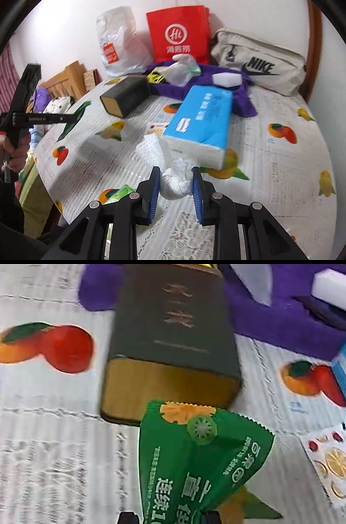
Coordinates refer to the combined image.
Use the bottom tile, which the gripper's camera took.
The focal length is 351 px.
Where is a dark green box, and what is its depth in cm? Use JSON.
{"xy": [174, 340], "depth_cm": 19.5}
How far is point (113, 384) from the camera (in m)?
0.199
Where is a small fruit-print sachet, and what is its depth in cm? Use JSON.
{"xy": [337, 466], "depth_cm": 25.6}
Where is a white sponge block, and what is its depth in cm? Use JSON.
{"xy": [345, 294], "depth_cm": 35.9}
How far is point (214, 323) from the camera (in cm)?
21.3
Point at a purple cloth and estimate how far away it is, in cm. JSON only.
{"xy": [283, 288], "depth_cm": 38.6}
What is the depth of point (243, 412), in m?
0.263
